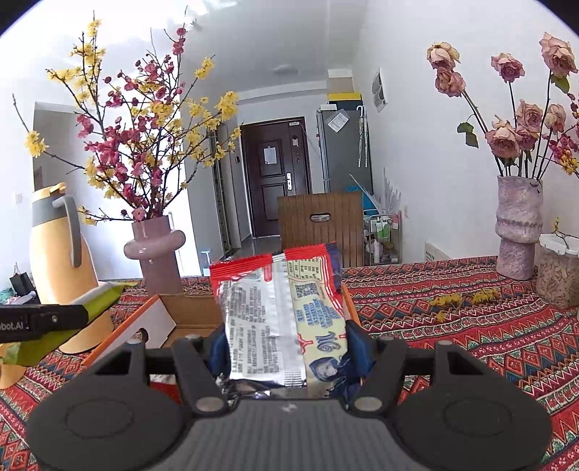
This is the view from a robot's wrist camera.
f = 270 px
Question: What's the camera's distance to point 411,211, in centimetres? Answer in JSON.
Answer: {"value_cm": 167.9}

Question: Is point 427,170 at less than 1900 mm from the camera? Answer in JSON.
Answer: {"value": true}

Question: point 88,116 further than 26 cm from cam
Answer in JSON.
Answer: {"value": true}

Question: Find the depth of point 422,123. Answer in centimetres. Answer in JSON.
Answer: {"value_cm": 124.7}

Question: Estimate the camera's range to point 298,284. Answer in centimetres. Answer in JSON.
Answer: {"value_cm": 15.1}

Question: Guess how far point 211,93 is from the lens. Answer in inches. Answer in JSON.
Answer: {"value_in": 123.8}

